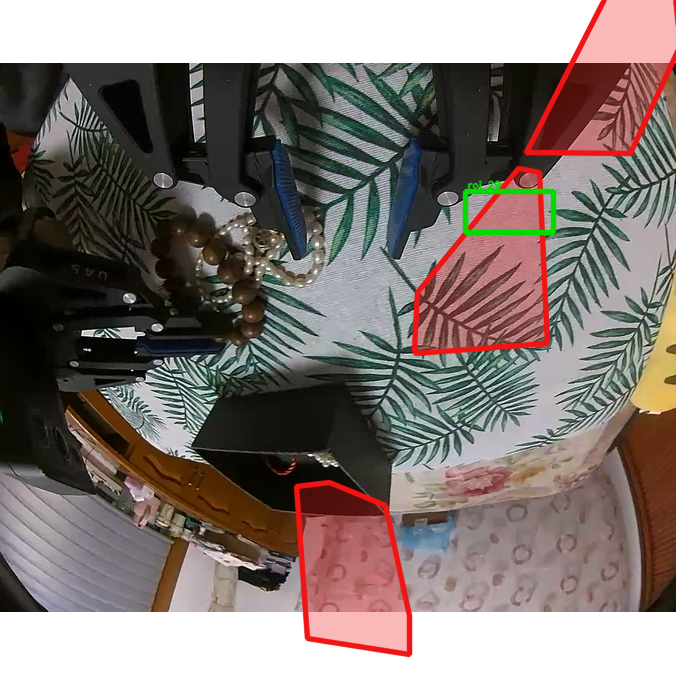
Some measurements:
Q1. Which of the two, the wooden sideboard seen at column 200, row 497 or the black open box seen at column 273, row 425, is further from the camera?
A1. The wooden sideboard.

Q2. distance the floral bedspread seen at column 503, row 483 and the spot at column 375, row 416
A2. 103.1 cm.

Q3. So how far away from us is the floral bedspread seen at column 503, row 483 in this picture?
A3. 84.5 cm.

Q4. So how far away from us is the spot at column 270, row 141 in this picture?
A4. 6.2 cm.

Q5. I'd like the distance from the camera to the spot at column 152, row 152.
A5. 5.1 cm.

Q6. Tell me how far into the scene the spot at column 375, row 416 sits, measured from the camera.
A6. 20.9 cm.

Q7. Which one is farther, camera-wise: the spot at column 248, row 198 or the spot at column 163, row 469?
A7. The spot at column 163, row 469.

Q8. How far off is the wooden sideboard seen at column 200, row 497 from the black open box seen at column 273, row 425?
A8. 148.9 cm.

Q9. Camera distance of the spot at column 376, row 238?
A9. 12.7 cm.

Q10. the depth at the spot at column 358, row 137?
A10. 9.8 cm.

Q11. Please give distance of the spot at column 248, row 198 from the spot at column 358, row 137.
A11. 6.2 cm.

